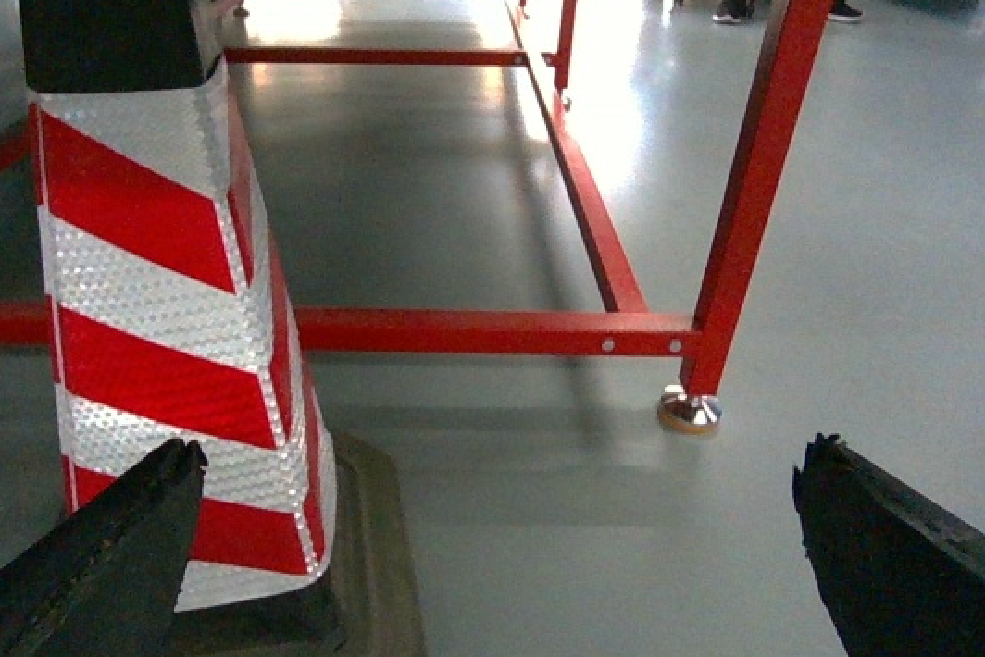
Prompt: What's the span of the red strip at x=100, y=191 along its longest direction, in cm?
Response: About 12.4 cm.

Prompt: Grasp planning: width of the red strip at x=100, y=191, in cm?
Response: It measures about 5.5 cm.

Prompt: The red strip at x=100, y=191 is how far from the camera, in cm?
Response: 46.9 cm or so.

